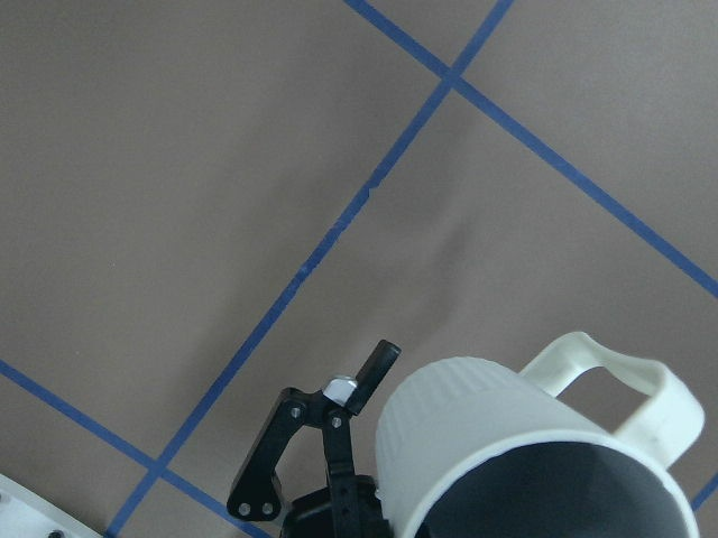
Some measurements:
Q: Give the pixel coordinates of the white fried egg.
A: I don't see a white fried egg.
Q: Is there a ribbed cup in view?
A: Yes
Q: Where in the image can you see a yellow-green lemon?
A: The camera can't see the yellow-green lemon from here.
